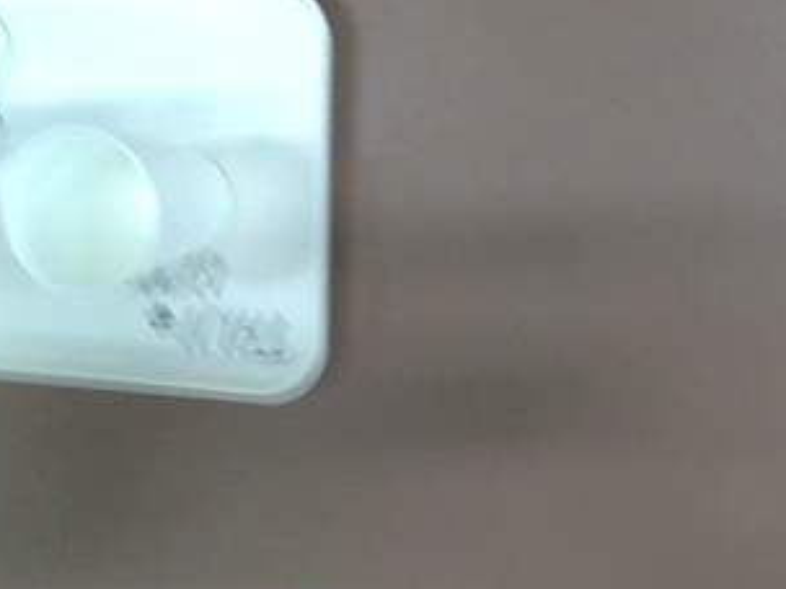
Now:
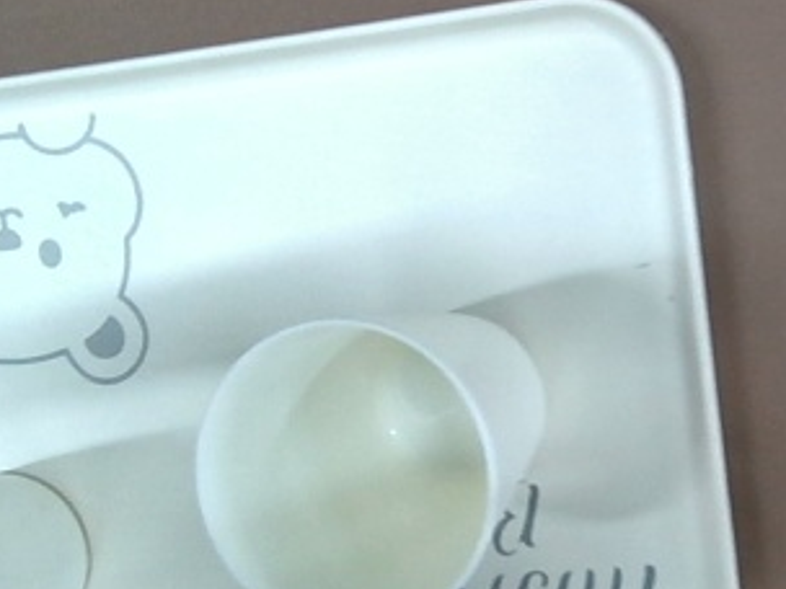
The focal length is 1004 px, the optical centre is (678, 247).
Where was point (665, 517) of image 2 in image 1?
[291, 287]
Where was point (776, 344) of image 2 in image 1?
[369, 196]
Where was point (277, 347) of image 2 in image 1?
[55, 140]
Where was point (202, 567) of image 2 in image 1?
[19, 277]
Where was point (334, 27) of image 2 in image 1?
out of view
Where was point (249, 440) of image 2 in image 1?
[36, 190]
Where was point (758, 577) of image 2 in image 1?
[342, 331]
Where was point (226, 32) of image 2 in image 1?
out of view
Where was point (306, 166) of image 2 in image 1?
[111, 44]
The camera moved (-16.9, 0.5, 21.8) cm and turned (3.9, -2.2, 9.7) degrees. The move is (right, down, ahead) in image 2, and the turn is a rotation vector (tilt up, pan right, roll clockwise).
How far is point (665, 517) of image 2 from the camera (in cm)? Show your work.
Match in image 1: (291, 287)
Lens distortion: small
Without the rotation = (291, 287) rotated by (-3.9, 2.2, -9.7) degrees = (350, 416)
Parallax in x = 350 - 665 = -315 px
Pixels from centre = 350 - 678 = -328 px
Depth = (focal length * move right - pixels from centre * move ahead) / parallax = (1004 * (-16.9) - (-328) * 21.8) / (-315) = (-16967.6 - (-7150.4)) / (-315) = -9817.2 / (-315) = 31.2 cm
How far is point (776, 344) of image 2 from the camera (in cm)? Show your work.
Match in image 1: (369, 196)
Lens distortion: small
Without the rotation = (369, 196) rotated by (-3.9, 2.2, -9.7) degrees = (412, 313)
Parallax in x = 412 - 776 = -364 px
Pixels from centre = 412 - 678 = -266 px
Depth = (focal length * move right - pixels from centre * move ahead) / parallax = (1004 * (-16.9) - (-266) * 21.8) / (-364) = (-16967.6 - (-5798.8)) / (-364) = -11168.8 / (-364) = 30.7 cm
